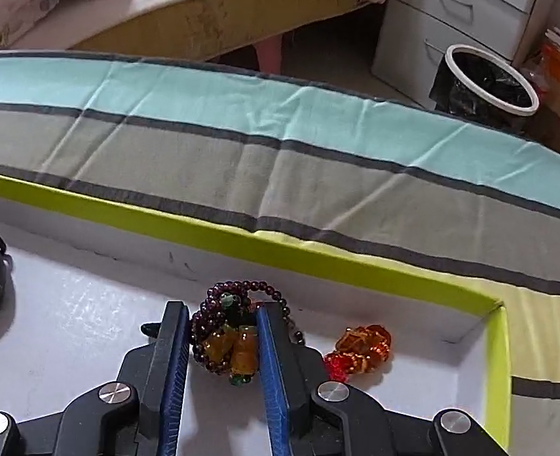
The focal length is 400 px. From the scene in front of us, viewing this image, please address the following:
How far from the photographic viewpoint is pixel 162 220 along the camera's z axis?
0.133 m

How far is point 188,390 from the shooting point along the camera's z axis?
12.7 cm

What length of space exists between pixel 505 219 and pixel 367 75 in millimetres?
1085

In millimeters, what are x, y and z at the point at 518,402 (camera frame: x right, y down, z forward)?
(100, 70, 133)

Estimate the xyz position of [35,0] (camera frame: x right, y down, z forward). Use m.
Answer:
(-0.362, -0.350, 0.460)

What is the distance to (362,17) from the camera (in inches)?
43.88

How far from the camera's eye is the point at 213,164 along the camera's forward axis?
19.1 cm

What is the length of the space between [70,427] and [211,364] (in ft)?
0.193

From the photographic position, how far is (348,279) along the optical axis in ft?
0.436

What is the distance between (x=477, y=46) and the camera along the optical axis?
33.97 inches

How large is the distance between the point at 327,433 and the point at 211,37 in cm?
77.9

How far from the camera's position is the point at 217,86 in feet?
0.734

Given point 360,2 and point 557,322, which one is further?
point 360,2

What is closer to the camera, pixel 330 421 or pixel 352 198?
pixel 330 421

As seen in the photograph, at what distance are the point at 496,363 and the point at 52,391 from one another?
153 mm

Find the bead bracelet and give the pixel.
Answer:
[228, 332]

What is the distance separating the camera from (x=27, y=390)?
116 millimetres

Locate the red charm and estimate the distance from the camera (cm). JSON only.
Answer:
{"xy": [360, 349], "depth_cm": 13.4}

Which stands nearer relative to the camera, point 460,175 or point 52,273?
point 52,273
